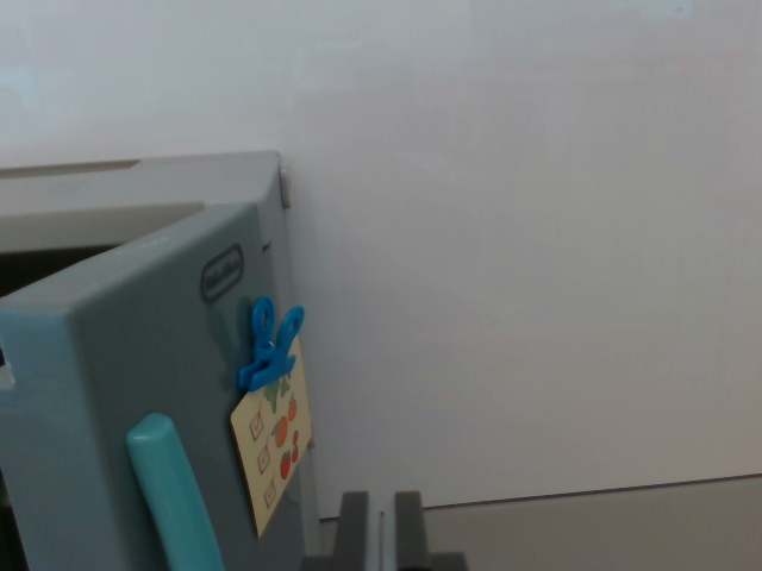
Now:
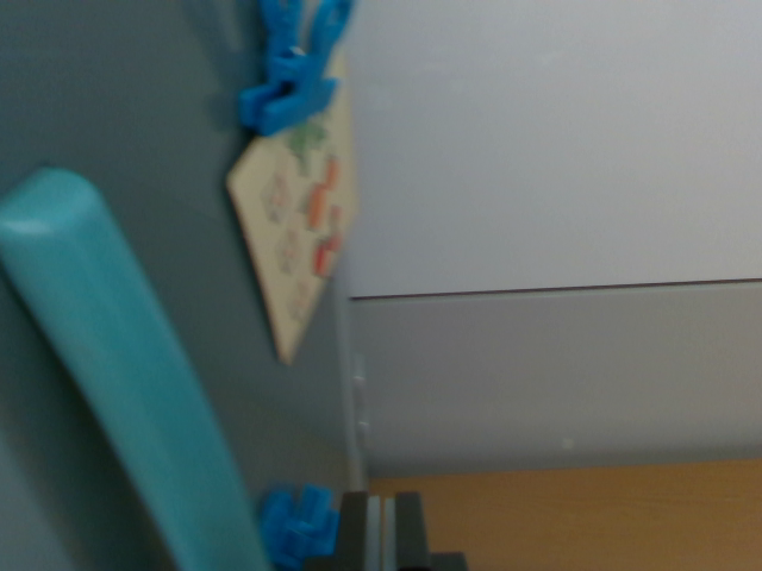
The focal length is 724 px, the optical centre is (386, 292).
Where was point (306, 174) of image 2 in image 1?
[276, 411]
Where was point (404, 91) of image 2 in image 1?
[351, 351]
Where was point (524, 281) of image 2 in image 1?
[458, 490]
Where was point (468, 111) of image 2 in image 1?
[398, 362]
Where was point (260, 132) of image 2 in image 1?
[249, 389]
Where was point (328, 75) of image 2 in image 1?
[290, 354]
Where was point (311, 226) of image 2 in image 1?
[280, 444]
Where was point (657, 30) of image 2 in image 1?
[521, 304]
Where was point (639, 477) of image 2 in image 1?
out of view
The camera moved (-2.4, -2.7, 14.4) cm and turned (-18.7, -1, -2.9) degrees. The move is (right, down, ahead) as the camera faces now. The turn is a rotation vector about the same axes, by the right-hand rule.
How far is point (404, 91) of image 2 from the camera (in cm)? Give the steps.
In image 1: (351, 351)
Lens distortion: small
Corrected for the turn = (351, 351) rotated by (18.7, 1, 2.9) degrees = (366, 109)
Parallax in x = 366 - 404 = -38 px
Pixels from centre = 366 - 386 = -20 px
Depth = (focal length · move right - pixels from centre · move ahead) / parallax = (724 · (-2.4) - (-20) · 14.4) / (-38) = (-1737.6 - (-288)) / (-38) = -1449.6 / (-38) = 38.1 cm
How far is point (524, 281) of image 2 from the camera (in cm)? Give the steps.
In image 1: (458, 490)
Lens distortion: small
Corrected for the turn = (458, 490) rotated by (18.7, 1, 2.9) degrees = (464, 253)
Parallax in x = 464 - 524 = -60 px
Pixels from centre = 464 - 386 = 78 px
Depth = (focal length · move right - pixels from centre · move ahead) / parallax = (724 · (-2.4) - 78 · 14.4) / (-60) = (-1737.6 - 1123.2) / (-60) = -2860.8 / (-60) = 47.7 cm
